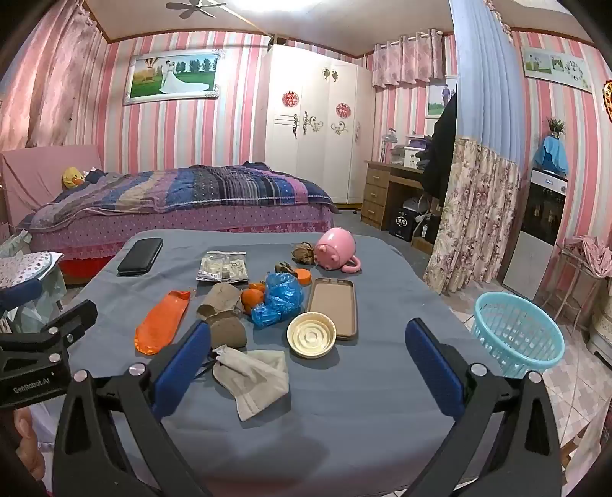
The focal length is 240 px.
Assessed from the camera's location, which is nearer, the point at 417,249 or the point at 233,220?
the point at 233,220

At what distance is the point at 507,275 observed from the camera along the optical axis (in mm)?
1433

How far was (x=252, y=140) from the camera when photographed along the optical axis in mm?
2959

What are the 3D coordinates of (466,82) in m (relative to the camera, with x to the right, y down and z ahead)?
(0.849, -0.902, 0.787)

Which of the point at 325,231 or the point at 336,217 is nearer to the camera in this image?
the point at 325,231

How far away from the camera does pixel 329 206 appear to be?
149.1 cm

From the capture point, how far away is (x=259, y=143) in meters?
2.816

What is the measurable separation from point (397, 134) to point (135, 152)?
10.895ft

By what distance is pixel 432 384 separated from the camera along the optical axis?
0.243ft

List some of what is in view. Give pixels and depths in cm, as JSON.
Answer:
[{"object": "crumpled blue plastic bag", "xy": [281, 298], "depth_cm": 32.1}]

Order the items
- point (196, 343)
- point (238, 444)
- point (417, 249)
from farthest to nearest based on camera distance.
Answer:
1. point (417, 249)
2. point (238, 444)
3. point (196, 343)

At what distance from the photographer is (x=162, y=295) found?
351 mm

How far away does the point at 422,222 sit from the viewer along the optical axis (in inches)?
82.74

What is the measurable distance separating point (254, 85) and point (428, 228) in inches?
112.47

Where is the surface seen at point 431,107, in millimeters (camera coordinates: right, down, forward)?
(1479, -1701, 2121)

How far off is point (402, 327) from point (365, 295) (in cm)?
9.7

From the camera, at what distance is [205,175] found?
172.3cm

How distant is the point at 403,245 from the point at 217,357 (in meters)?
2.199
